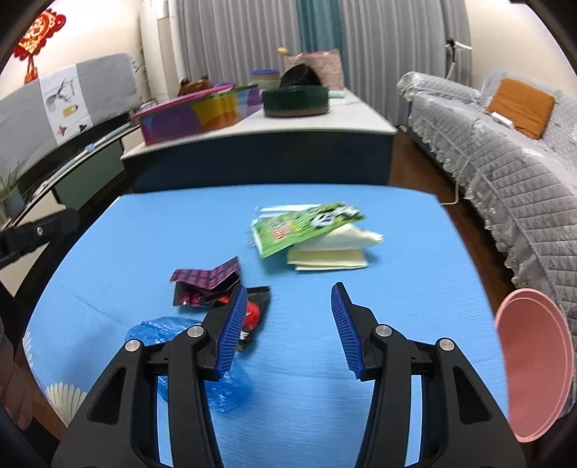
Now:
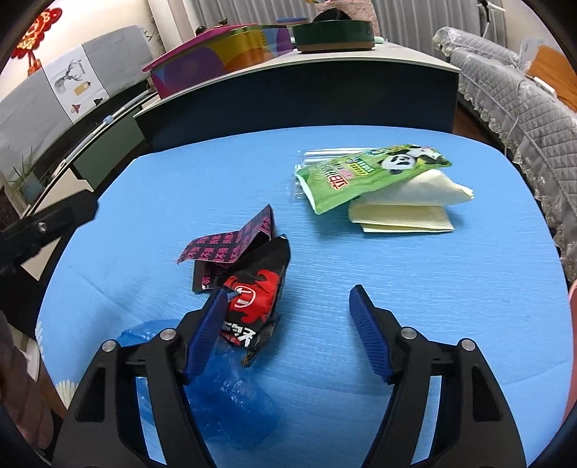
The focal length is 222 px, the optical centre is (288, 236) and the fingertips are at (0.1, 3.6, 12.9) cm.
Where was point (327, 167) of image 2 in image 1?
[274, 223]
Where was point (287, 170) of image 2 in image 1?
[246, 224]
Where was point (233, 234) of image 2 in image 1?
[207, 272]
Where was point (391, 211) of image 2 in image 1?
[318, 255]
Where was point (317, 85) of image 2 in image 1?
[275, 151]
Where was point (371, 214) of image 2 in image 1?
[304, 257]
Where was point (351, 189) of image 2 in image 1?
[286, 240]
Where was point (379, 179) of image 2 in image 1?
[307, 233]
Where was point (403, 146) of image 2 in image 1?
[333, 205]
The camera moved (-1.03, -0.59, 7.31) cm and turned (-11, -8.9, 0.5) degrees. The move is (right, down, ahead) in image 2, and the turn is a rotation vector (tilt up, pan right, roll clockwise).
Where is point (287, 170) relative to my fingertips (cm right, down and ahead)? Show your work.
Same point in image 1: (246, 224)
Lens distortion: too large to triangulate
Depth ≈ 22.9 cm
Right of the camera ≈ -0.1 cm
Down from the camera ≈ -7.1 cm
From the fingertips = (right, down, depth) − fingertips = (-0.1, -7.1, 22.9) − (0.1, 3.6, 12.9) = (-0.2, -10.7, 10.0) cm
Is that point where the fingertips would close? no
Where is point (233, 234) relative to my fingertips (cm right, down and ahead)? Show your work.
Same point in image 1: (207, 272)
Lens distortion: too large to triangulate
Depth ≈ 17.0 cm
Right of the camera = (x − centre x) × depth ÷ focal length = (233 − 288) × 17.0 ÷ 222 = -4.2 cm
Down from the camera = (y − centre y) × depth ÷ focal length = (234 − 236) × 17.0 ÷ 222 = -0.2 cm
From the fingertips = (right, down, depth) − fingertips = (-4.2, -0.2, 17.0) − (0.1, 3.6, 12.9) = (-4.3, -3.8, 4.1) cm
Is that point where the fingertips would close? no
